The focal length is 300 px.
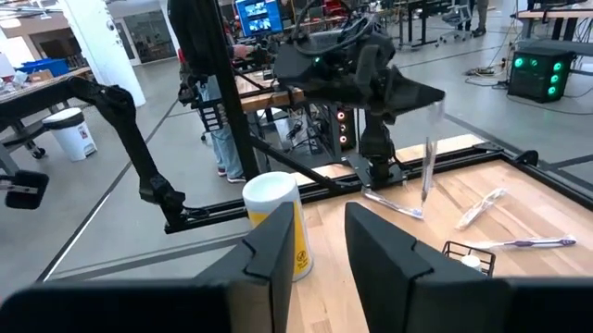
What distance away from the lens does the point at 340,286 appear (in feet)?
1.965

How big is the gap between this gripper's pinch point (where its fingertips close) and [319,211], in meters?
0.727

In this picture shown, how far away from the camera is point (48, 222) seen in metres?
2.730

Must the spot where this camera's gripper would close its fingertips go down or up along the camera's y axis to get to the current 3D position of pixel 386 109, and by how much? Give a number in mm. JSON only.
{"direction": "up", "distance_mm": 99}

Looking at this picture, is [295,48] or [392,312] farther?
[295,48]

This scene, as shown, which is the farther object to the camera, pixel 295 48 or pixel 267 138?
pixel 267 138

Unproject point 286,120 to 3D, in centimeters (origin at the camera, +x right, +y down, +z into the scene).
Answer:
(-9.3, -48.6, 335.0)

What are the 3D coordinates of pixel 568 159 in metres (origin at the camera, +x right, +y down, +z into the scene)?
(2.049, -0.035, 2.235)

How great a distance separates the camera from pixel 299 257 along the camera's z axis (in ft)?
2.002

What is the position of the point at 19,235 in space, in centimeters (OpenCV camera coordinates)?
(-240.2, 62.2, 260.6)

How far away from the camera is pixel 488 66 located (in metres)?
4.366

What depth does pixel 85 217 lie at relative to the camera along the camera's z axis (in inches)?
105.64

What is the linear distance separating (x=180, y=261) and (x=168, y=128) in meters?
3.143

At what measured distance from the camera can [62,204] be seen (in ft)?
9.763

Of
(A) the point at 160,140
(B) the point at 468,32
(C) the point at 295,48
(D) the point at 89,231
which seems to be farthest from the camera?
(B) the point at 468,32

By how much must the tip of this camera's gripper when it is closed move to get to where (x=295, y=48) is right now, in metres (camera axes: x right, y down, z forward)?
(-0.011, -0.183, 0.316)

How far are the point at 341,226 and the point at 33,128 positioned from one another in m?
4.765

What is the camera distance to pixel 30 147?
4.128 m

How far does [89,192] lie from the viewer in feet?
10.231

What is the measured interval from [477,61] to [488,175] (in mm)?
4958

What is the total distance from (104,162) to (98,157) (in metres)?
0.287

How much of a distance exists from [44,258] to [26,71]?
10.159ft

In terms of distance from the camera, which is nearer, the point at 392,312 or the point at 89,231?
the point at 392,312

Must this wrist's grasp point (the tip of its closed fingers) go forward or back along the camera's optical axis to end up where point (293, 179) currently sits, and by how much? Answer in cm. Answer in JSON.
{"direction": "forward", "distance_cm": 47.0}

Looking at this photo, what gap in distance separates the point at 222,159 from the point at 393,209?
2.184m

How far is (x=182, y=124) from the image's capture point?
464.0 cm

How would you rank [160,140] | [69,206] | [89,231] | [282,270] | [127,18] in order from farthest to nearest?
[127,18] → [160,140] → [69,206] → [89,231] → [282,270]
